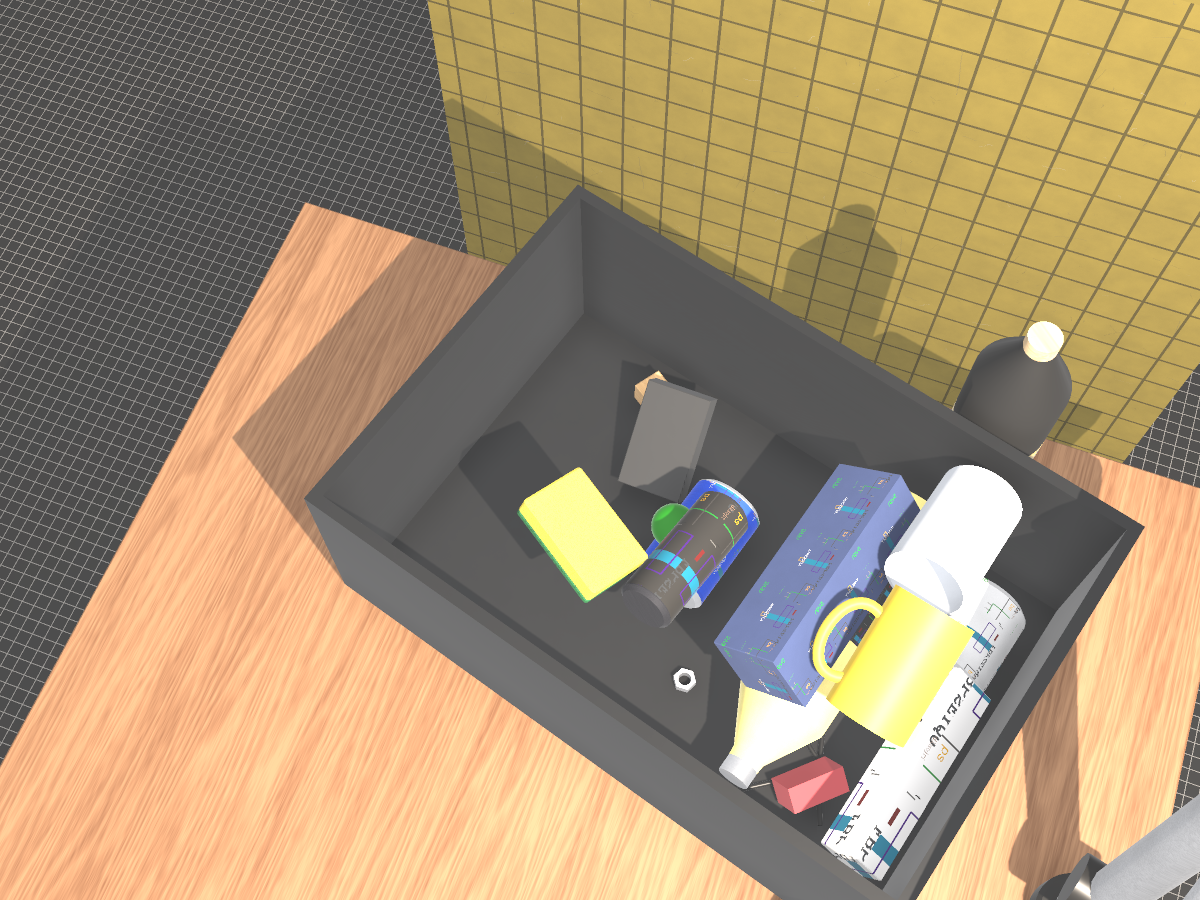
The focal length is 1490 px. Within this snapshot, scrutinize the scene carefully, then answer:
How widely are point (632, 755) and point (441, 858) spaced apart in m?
0.232

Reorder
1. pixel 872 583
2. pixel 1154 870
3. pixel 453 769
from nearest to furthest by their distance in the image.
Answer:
pixel 1154 870, pixel 872 583, pixel 453 769

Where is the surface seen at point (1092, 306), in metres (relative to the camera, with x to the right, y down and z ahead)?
(0.639, -0.186, 1.927)

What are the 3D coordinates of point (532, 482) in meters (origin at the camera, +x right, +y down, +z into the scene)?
(-0.069, 0.033, 1.524)

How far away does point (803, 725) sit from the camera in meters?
1.312

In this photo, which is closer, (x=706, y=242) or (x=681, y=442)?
(x=681, y=442)

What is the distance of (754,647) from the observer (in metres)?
1.254

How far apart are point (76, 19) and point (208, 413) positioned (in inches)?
68.46

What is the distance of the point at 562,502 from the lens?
4.313 feet

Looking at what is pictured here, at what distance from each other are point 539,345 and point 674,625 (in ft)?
1.060

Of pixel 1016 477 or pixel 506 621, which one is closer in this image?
pixel 1016 477

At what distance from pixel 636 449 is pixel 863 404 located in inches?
9.38

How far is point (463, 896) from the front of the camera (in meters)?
1.355

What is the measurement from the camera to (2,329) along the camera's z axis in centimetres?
266.5

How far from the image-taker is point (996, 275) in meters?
1.942

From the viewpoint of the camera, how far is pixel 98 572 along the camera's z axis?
247.1 cm

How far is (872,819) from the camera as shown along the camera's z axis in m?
1.251

